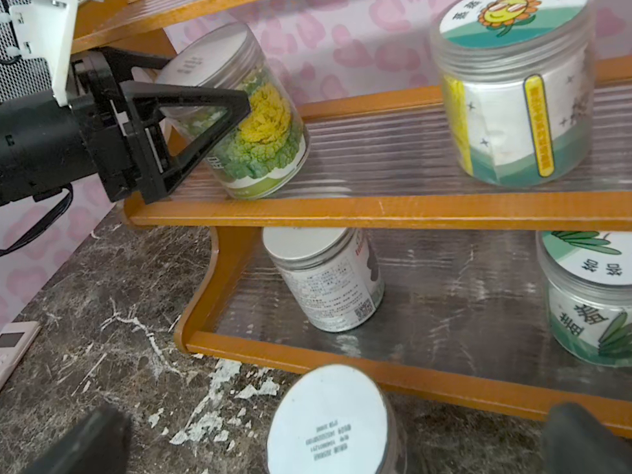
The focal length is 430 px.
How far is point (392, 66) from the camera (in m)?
0.691
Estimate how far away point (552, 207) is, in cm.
24.5
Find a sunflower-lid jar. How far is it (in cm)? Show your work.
Pixel: (512, 39)
Endpoints: (442, 83), (594, 79)
Size in pixels = √((594 − 442)² + (83 − 79)²) = 152 px
Actual size ≈ 8.3 cm
Depth = focal length × actual size ÷ size in pixels = 430 × 8.3 ÷ 152 = 23.5 cm
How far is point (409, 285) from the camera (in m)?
0.450
